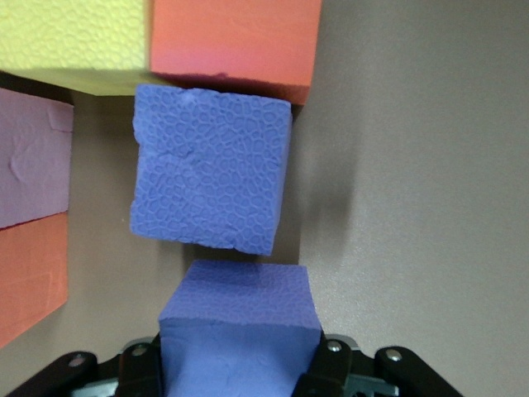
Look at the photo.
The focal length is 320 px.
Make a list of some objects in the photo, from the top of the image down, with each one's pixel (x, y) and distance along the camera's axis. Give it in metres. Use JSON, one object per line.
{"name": "orange foam block", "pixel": [259, 47], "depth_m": 0.116}
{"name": "yellow foam block", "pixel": [97, 47], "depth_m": 0.117}
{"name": "purple foam block", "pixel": [35, 137], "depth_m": 0.159}
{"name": "orange foam block", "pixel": [33, 254], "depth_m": 0.169}

